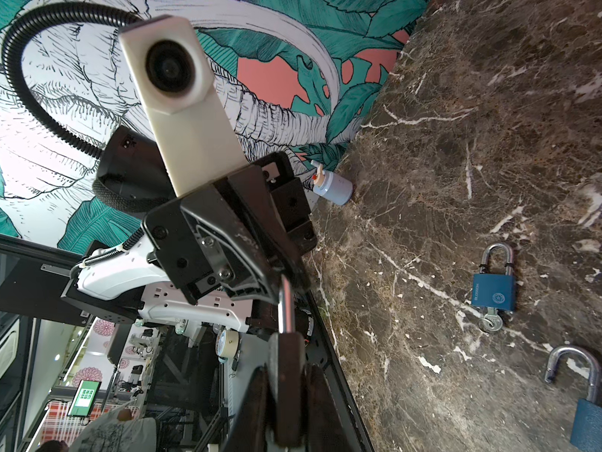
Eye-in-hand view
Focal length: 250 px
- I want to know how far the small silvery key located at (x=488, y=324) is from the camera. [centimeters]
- Roughly 28.4 cm.
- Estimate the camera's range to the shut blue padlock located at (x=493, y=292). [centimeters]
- Roughly 28.5 cm.
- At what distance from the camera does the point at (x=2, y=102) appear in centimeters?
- Roughly 48.3 cm.
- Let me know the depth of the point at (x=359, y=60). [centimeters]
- Roughly 64.2 cm.
